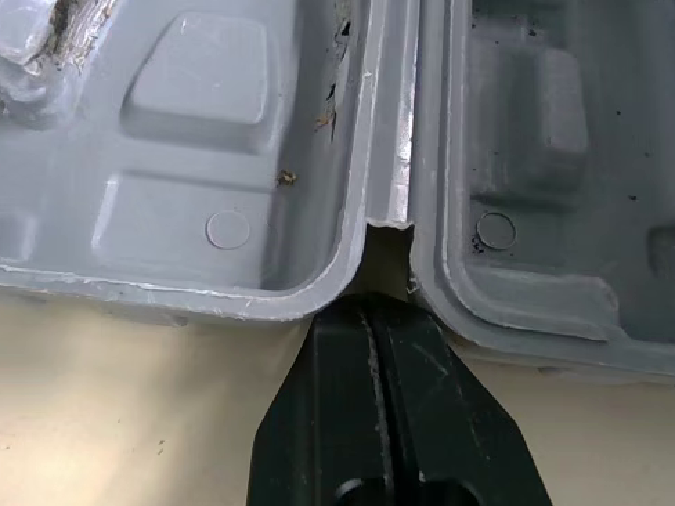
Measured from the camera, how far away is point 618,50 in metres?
0.123

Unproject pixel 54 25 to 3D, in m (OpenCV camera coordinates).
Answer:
(-0.053, -0.042, 0.099)

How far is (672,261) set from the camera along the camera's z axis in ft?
0.347

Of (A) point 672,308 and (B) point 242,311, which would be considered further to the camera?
(A) point 672,308

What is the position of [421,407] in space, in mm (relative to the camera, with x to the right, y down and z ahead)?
(10, 18, 63)

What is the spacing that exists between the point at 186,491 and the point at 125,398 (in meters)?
0.019

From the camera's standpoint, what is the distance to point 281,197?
0.102 m

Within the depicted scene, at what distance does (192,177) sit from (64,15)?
0.039 metres

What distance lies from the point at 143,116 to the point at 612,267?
0.307 feet

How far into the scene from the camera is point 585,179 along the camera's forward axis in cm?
10.9

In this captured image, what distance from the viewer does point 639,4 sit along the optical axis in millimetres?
128

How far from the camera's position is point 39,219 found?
95mm

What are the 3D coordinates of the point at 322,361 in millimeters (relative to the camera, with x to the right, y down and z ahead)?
(-2, 13, 67)

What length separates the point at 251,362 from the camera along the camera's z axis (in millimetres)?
99

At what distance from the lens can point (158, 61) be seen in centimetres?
10.7

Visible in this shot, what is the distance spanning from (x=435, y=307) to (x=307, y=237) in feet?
0.093

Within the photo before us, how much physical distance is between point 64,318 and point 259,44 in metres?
0.066

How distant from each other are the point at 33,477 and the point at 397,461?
0.067m

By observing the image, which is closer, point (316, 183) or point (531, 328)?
point (531, 328)

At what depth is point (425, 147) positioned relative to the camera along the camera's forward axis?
0.273ft
